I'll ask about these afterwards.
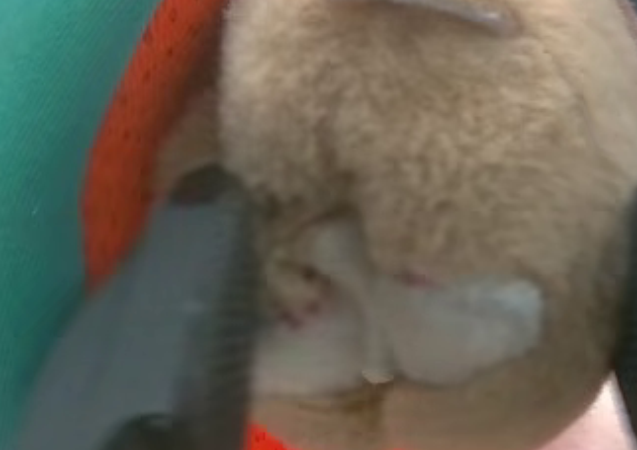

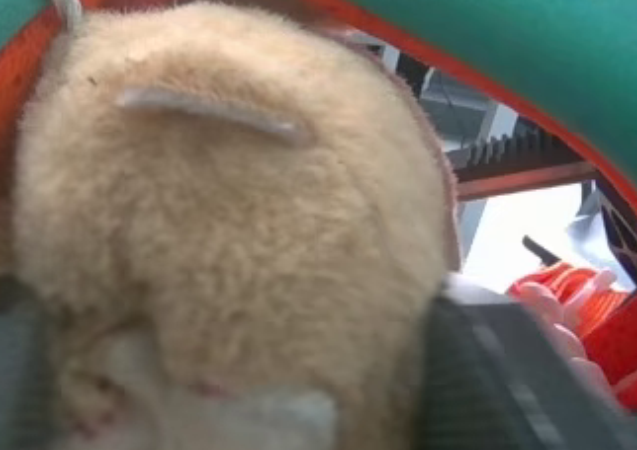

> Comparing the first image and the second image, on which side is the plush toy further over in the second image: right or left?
Left
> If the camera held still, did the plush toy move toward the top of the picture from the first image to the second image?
No
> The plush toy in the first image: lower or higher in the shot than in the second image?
Higher
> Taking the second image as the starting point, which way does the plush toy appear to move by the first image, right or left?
Right
